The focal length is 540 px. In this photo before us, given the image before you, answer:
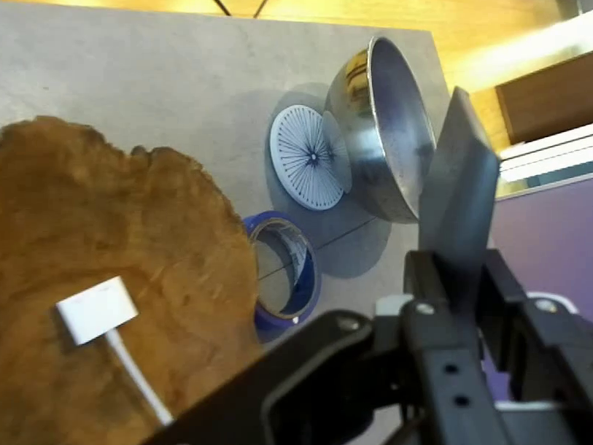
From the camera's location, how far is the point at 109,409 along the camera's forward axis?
32.2 cm

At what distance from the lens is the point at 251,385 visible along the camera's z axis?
0.10 meters

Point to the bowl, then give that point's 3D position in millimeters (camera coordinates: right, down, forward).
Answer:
[364,137], at (59, -74, 463)

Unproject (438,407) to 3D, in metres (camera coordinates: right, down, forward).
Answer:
(0.023, 0.030, 0.085)

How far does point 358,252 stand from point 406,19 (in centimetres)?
221.6

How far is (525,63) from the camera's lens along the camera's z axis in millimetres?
3716

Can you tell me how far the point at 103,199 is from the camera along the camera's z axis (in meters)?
0.32

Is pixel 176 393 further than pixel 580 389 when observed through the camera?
Yes

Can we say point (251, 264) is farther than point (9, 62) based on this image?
Yes

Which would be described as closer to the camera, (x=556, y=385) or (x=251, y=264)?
(x=556, y=385)

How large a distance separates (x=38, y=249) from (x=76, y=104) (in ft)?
0.34

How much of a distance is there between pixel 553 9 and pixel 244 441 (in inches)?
211.64

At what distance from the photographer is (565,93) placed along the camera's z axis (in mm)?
3000

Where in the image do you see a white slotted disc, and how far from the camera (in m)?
(307, 156), 0.516 m

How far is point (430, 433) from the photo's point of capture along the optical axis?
0.08 meters

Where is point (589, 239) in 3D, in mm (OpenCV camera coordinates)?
(802, 47, 1389)

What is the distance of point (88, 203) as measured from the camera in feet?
1.04

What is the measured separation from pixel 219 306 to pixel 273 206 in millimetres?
126

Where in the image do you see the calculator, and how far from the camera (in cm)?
(459,191), 14.2 cm

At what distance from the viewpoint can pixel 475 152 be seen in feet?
0.45
